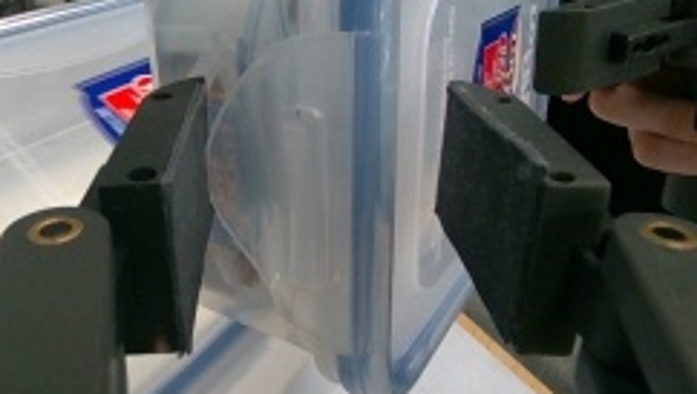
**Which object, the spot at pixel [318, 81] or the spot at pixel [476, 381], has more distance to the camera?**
The spot at pixel [476, 381].

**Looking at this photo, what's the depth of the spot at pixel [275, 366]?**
~46.6 cm.

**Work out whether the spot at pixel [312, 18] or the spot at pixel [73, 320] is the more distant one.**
The spot at pixel [312, 18].

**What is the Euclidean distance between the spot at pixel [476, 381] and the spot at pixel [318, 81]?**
~51.2 cm.

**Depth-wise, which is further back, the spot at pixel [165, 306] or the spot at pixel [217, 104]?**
The spot at pixel [217, 104].

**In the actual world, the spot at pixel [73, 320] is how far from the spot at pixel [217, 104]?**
~7.3 cm.

